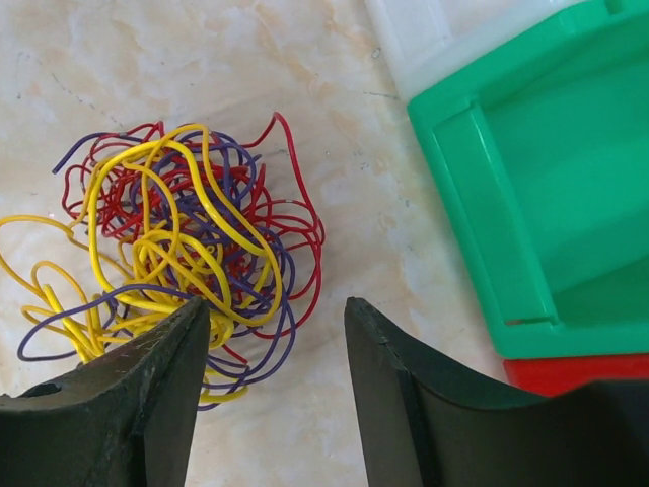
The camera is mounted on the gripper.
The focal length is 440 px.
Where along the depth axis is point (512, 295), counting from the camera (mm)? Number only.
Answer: 189
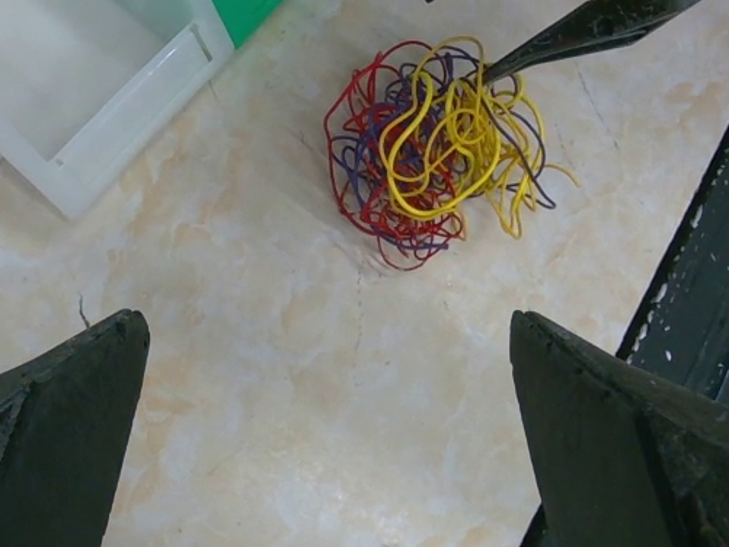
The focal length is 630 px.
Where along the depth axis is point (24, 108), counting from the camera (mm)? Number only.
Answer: 304
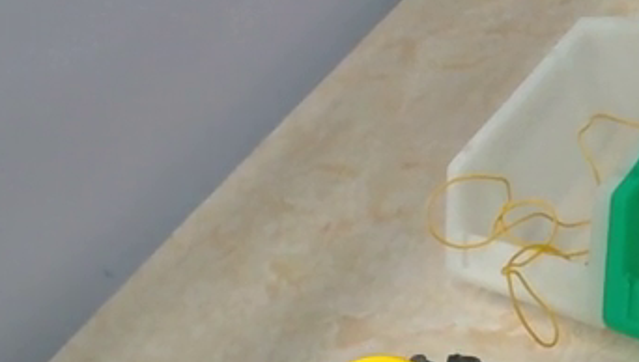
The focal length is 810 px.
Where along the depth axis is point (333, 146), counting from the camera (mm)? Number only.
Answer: 758
